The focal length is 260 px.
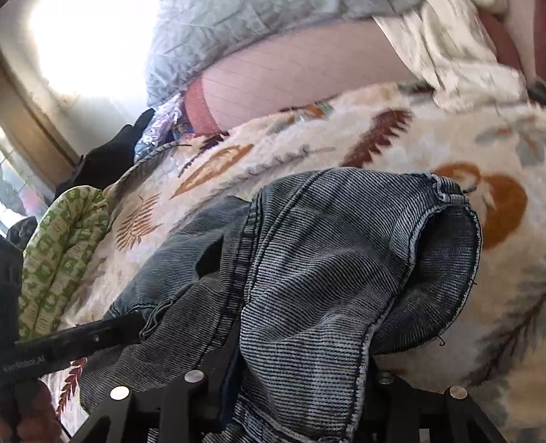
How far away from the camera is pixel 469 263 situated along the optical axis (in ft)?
0.311

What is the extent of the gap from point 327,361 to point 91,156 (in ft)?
2.864

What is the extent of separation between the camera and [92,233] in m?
0.491

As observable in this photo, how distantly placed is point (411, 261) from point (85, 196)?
0.652 m

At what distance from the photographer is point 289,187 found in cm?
13.6

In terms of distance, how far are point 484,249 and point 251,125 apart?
0.477 m

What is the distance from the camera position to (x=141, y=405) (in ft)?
0.191

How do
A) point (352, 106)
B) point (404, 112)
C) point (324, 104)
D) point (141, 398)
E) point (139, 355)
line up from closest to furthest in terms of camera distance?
point (141, 398), point (139, 355), point (404, 112), point (352, 106), point (324, 104)

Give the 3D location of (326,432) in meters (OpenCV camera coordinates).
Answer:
(0.016, 0.064, 0.057)

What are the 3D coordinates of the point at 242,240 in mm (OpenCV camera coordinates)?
(-17, 11, 139)

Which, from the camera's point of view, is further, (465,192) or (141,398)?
(465,192)

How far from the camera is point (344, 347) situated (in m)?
0.074

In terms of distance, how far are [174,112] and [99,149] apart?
31.1 cm

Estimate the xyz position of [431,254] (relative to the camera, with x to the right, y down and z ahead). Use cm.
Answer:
(7.5, 1.3, 10.3)

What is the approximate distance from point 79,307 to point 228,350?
0.433 metres

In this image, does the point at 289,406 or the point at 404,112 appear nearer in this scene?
the point at 289,406

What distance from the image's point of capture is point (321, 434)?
5.7 cm

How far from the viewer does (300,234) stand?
0.117 m

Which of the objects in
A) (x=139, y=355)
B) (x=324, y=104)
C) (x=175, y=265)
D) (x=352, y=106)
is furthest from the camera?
(x=324, y=104)

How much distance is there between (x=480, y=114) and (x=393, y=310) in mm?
334

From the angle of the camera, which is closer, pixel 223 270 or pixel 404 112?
pixel 223 270

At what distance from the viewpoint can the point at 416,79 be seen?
349 millimetres

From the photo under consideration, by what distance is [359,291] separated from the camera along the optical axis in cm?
10.0
